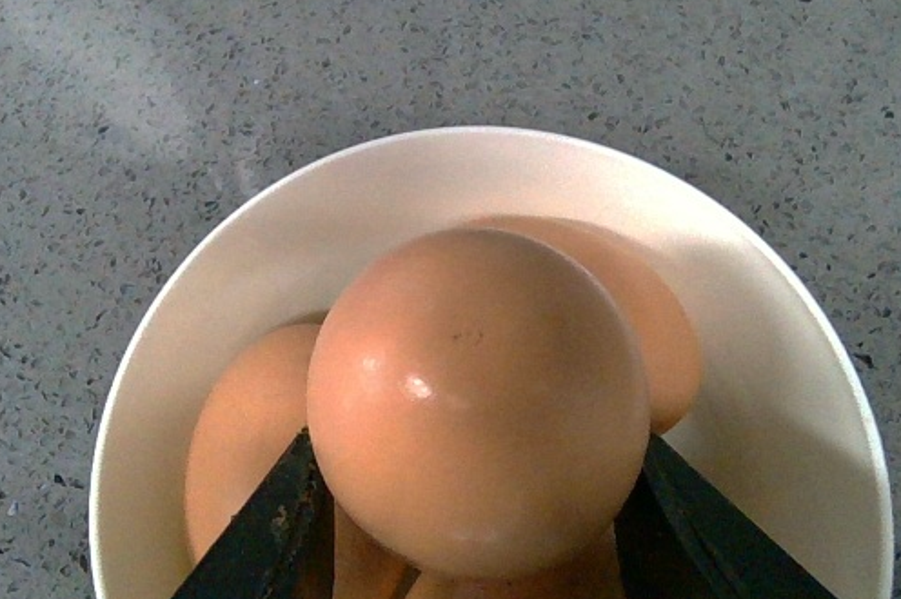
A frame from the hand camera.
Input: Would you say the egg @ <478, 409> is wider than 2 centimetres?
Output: Yes.
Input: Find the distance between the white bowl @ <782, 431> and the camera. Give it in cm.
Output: It's roughly 11 centimetres from the lens.
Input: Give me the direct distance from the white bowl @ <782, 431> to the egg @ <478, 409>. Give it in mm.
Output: It's about 68 millimetres.
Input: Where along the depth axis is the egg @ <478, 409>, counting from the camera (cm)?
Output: It's roughly 7 centimetres from the lens.
